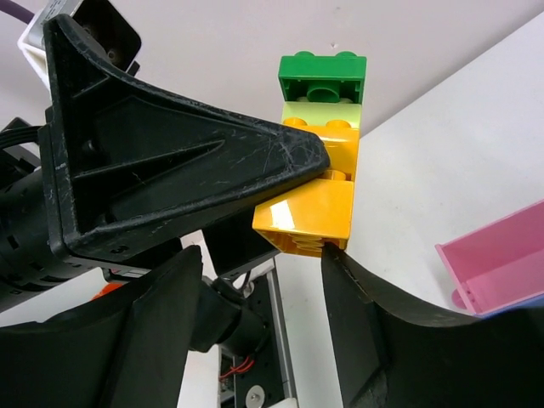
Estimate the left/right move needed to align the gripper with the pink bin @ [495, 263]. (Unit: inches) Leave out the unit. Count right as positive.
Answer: 8.9
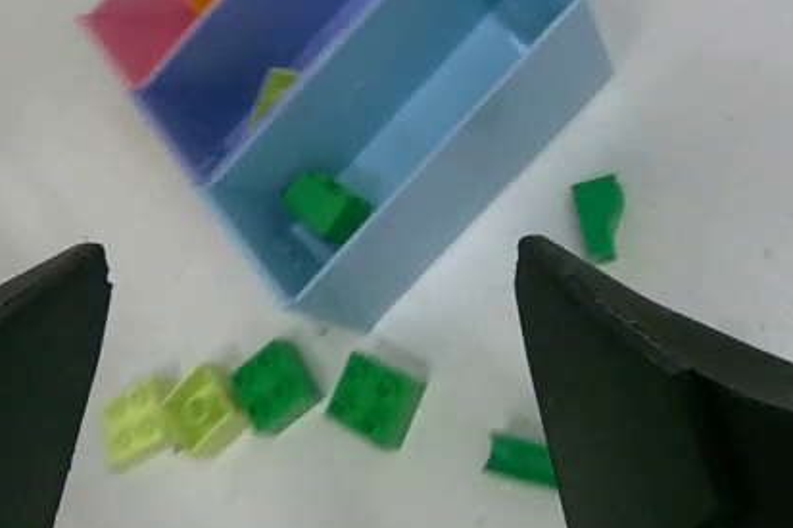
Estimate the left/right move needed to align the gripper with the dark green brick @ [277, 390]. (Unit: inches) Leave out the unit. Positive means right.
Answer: -0.9
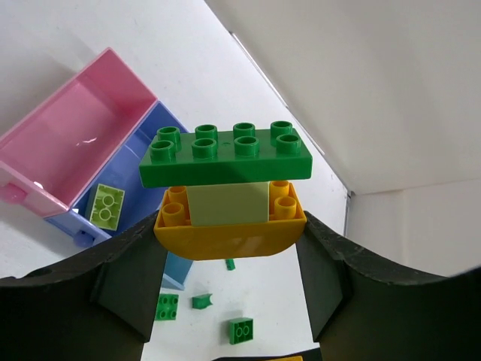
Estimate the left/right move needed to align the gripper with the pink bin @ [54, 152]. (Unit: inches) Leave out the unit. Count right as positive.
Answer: -7.8
